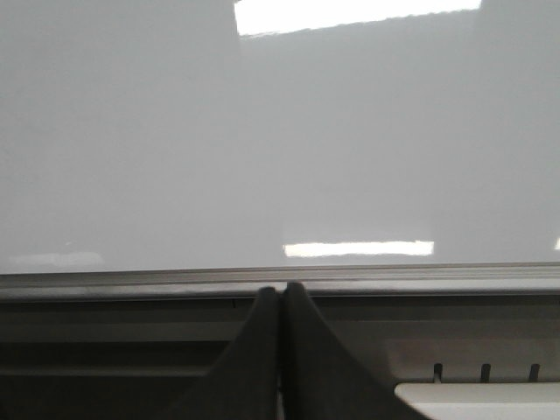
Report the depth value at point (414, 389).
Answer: 376 mm.
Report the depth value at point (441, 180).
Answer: 302 mm.
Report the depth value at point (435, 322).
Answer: 333 mm.
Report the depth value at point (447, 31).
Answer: 308 mm.
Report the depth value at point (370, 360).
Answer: 372 mm.
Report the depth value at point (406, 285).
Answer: 296 mm.
